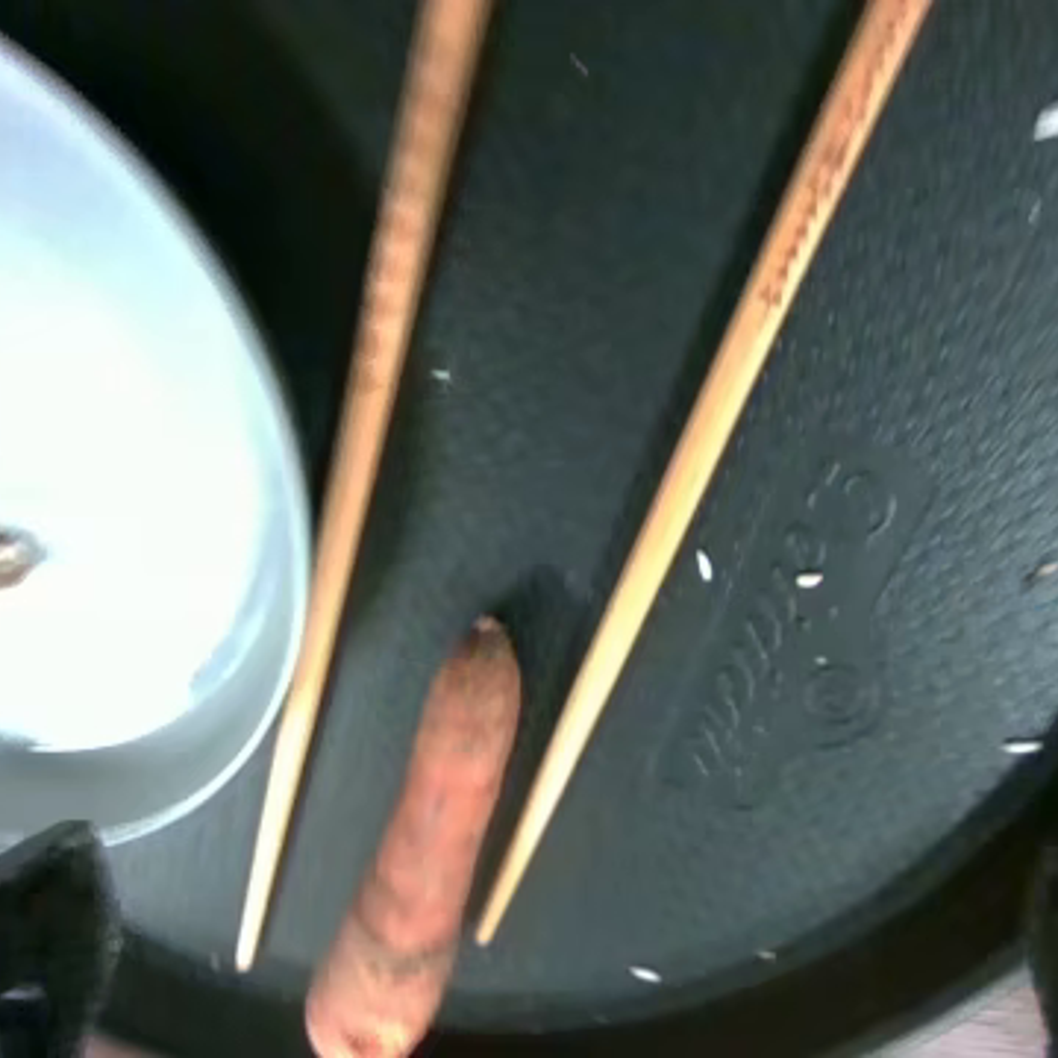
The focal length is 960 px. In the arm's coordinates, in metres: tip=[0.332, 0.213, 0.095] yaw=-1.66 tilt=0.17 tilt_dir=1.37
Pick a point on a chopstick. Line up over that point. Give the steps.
Chopstick: pixel (627, 615)
Spot straight below the gripper: (643, 508)
Gap right in the picture ≈ -0.003 m
Gap up in the picture ≈ -0.024 m
Picture right, in the arm's axes = (cos(yaw), sin(yaw)) = (cos(-1.66), sin(-1.66)) = (-0.089, -0.996)
Picture up, in the arm's axes = (-sin(yaw), cos(yaw)) = (0.996, -0.089)
Move = gap right * picture right + gap up * picture up = -0.003 * (-0.089, -0.996) + (-0.024) * (0.996, -0.089) = (-0.024, 0.005) m
Target = tip + move = (0.332, 0.213) + (-0.024, 0.005) = (0.308, 0.218) m
Distance to move = sqrt((-0.024)^2 + 0.005^2) = 0.025 m
Lined up before the move (within 0.02 m)? 0.025 >= 0.02, so no
